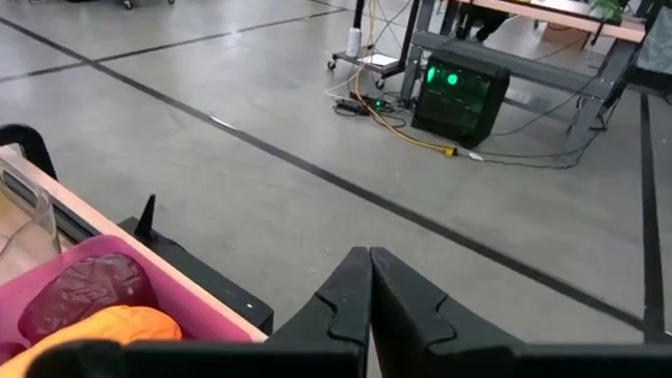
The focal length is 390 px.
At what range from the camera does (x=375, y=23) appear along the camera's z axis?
11.814 ft

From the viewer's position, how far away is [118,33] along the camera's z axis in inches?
140.81

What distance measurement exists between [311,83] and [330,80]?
0.702 ft

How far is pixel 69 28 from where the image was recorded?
352.7 centimetres

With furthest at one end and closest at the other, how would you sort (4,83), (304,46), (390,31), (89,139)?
(304,46), (390,31), (4,83), (89,139)

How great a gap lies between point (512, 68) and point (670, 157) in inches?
64.73

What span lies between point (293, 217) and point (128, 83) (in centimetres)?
182.3

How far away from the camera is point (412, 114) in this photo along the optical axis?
9.684 feet

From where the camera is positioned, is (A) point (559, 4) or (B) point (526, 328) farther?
(A) point (559, 4)

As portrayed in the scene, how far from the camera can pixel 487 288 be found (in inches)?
64.10

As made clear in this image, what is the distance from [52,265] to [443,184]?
2.097 metres

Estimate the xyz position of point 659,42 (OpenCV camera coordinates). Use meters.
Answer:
(3.479, -1.574, 4.243)

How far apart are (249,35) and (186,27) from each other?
66.3 cm

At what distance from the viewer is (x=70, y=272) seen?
298mm

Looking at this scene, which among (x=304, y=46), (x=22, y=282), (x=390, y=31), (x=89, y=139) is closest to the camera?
(x=22, y=282)

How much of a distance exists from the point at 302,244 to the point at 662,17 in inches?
189.27

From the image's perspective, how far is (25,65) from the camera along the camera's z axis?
9.203 feet

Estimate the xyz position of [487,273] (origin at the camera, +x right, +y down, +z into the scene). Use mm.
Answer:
(656, 369, 1695)

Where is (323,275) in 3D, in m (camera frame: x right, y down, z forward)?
(-0.051, 0.346, 1.567)

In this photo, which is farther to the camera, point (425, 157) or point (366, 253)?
point (425, 157)

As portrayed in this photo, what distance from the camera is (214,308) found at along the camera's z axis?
0.975 ft

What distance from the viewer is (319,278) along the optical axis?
1.546 m
